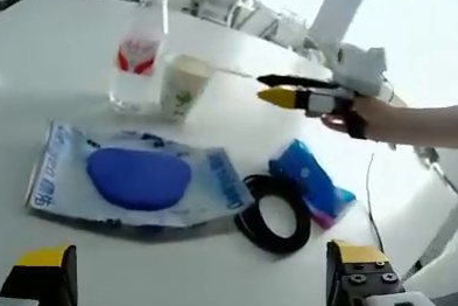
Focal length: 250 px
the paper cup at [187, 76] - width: 5 centimeters
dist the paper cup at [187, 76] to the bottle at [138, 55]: 7 centimeters
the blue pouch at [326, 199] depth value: 30 centimeters
